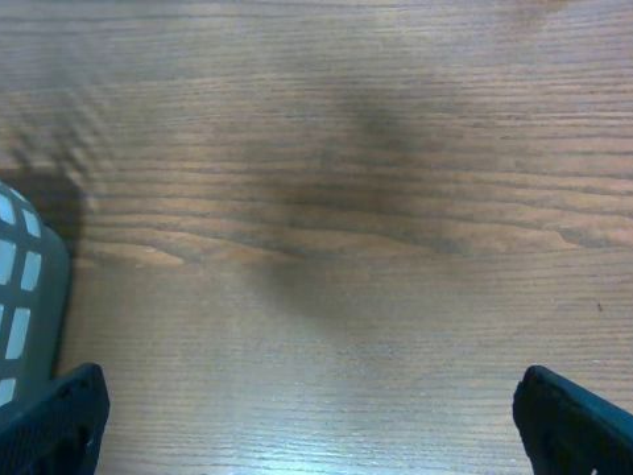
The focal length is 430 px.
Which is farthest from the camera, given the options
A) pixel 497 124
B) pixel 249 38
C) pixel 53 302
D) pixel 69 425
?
pixel 249 38

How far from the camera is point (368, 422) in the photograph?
9.76 inches

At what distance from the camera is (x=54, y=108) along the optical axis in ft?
1.036

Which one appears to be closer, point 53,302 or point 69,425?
point 69,425

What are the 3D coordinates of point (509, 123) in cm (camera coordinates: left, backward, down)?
(-12.9, -28.9, -7.7)

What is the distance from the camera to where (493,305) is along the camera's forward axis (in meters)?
0.260

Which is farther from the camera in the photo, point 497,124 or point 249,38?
point 249,38

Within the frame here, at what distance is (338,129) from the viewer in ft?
0.971

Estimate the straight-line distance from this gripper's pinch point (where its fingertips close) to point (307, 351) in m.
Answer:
0.169

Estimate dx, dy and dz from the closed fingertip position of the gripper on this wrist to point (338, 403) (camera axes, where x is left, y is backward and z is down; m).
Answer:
(-0.016, -0.157, 0.063)

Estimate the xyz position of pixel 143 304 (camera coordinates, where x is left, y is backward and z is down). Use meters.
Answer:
(0.112, -0.274, 0.043)

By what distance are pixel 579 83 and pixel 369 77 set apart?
0.142 m

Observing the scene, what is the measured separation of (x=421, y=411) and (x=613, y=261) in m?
0.148

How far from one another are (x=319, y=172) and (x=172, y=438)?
190mm

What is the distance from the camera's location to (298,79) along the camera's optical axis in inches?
12.13

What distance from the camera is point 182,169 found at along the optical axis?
29.6 centimetres

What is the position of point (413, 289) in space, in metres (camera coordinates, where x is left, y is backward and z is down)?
(-0.060, -0.265, 0.032)

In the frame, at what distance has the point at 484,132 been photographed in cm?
28.8

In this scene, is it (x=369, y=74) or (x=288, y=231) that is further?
(x=369, y=74)

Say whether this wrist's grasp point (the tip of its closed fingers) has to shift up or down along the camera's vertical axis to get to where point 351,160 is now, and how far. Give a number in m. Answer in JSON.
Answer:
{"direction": "up", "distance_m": 0.086}

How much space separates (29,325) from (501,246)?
10.99 inches

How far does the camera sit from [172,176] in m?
0.296

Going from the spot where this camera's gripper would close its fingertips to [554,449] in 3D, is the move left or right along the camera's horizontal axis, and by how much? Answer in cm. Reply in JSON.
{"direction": "right", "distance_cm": 5.0}

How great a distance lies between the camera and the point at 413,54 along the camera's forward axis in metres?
0.307

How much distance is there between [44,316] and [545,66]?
1.185ft

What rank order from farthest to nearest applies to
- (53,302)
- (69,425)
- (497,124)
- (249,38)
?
(249,38) > (497,124) > (53,302) > (69,425)

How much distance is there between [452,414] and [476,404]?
0.59 inches
